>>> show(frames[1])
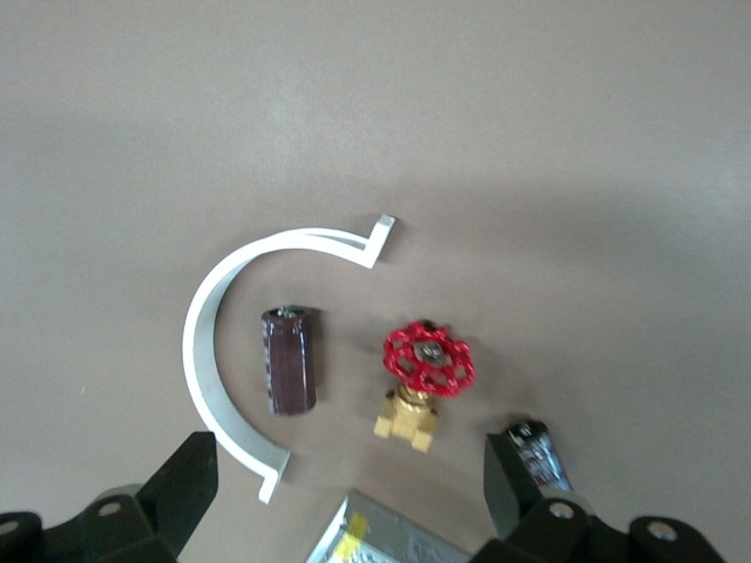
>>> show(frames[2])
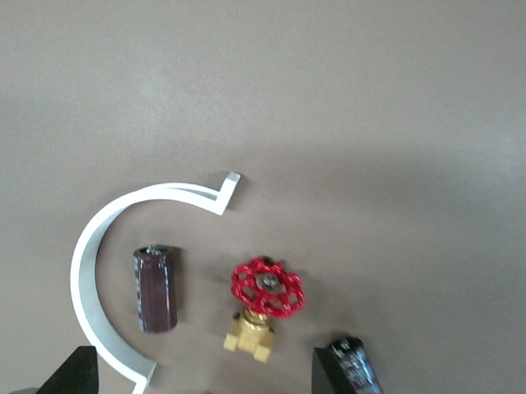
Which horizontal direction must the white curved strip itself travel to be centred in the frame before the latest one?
right

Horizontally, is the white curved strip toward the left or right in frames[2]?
left

